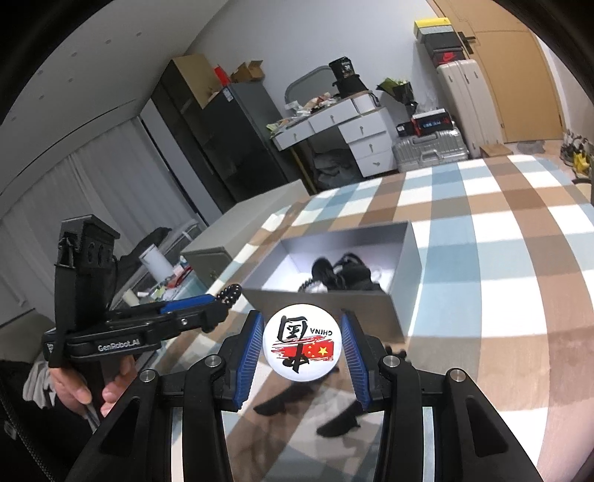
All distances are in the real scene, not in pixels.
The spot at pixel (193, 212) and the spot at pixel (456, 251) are 3.546 m apart.
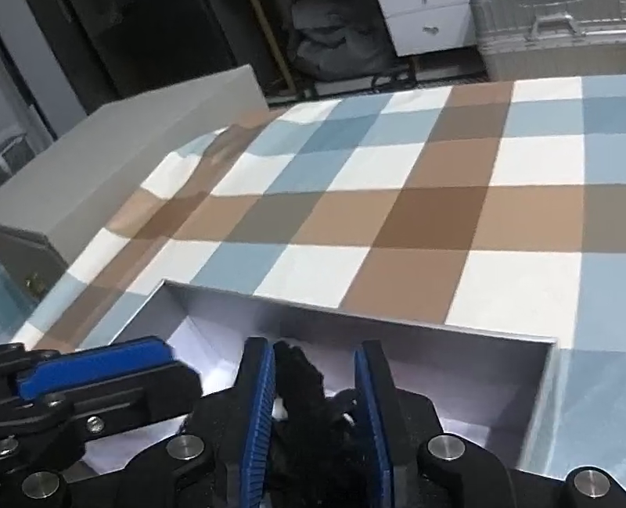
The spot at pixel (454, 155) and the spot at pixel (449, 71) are 1.395 m apart.
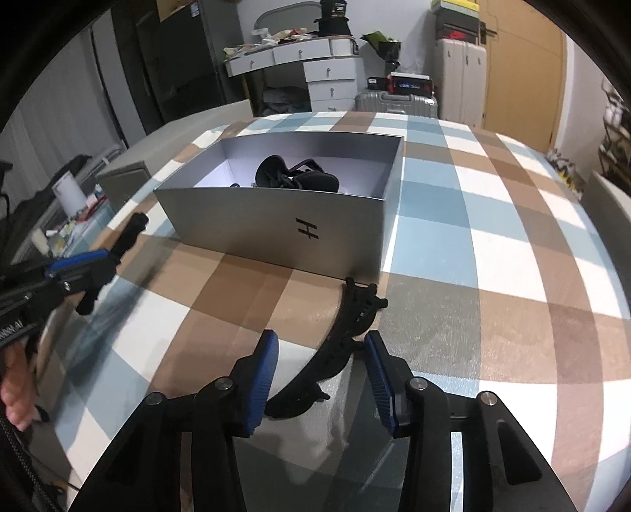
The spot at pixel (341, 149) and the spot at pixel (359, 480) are 0.220 m apart.
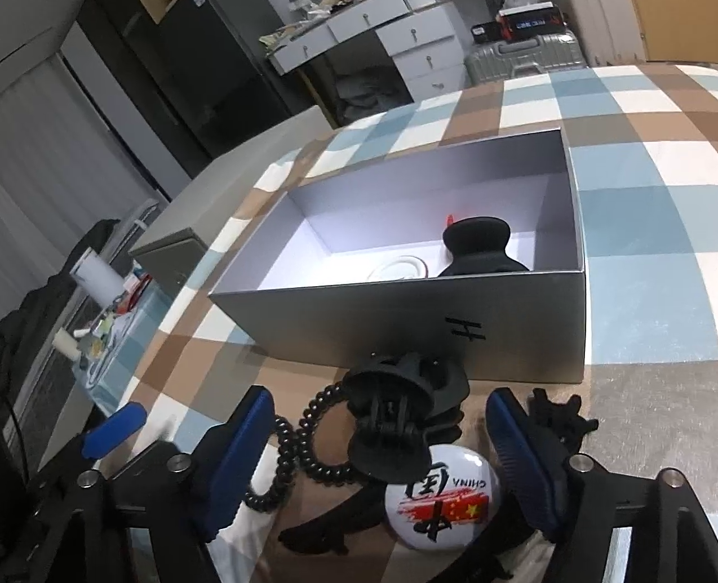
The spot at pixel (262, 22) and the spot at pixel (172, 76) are 0.735 m apart.
